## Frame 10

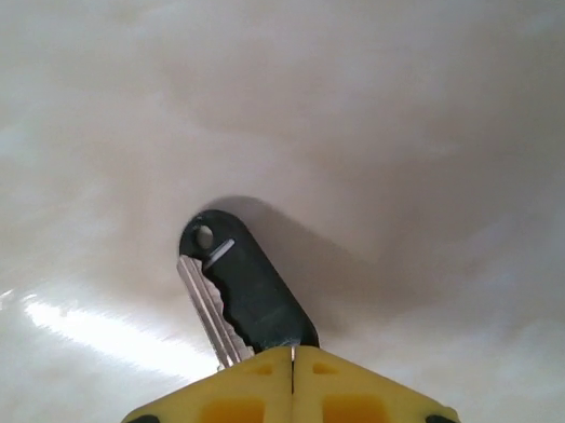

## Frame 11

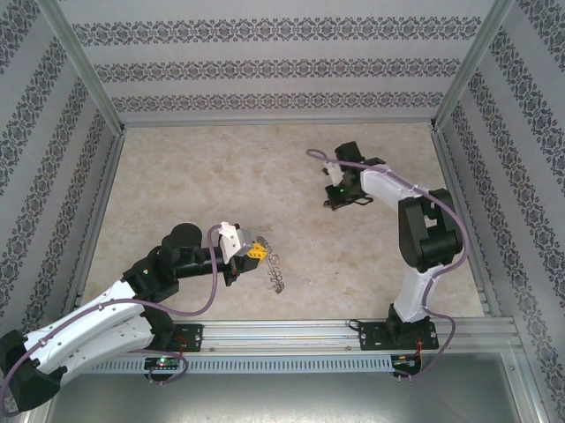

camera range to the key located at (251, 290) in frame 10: 0.101 m.
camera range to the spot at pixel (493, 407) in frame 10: 0.113 m.
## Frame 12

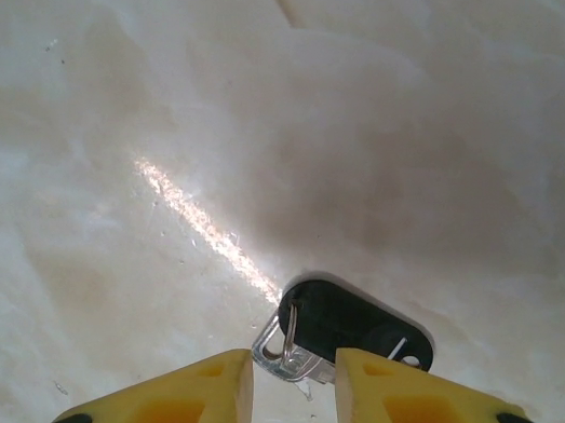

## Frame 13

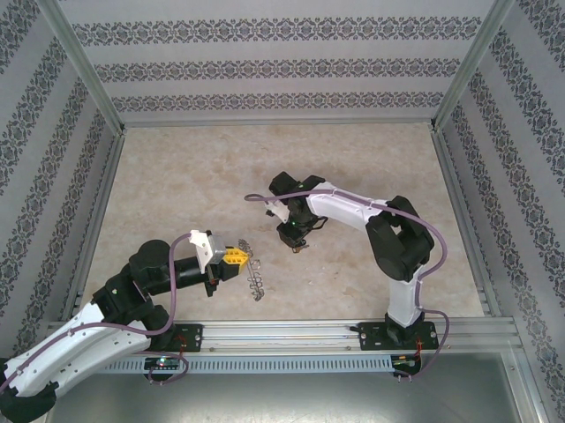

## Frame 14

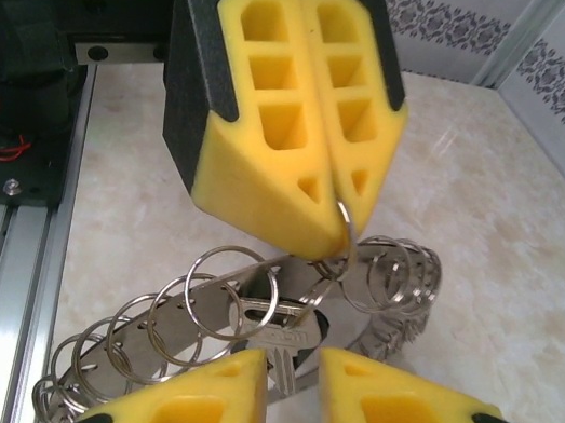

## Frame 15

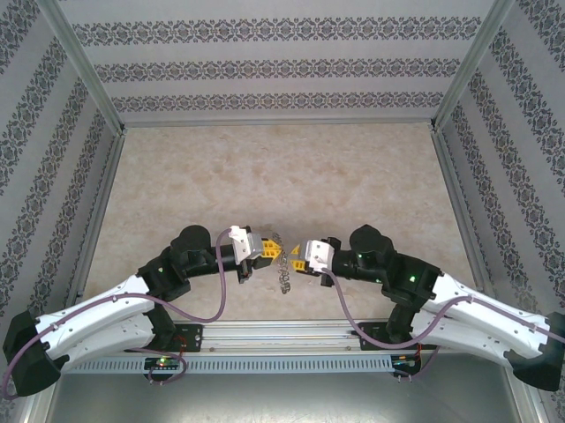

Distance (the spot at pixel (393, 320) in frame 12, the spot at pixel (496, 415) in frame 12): 0.060 m.
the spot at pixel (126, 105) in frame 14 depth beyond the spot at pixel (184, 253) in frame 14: 0.098 m.
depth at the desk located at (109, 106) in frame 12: 0.112 m.
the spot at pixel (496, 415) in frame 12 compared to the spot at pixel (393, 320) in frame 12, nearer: The spot at pixel (496, 415) in frame 12.
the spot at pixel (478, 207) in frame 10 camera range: 0.103 m.
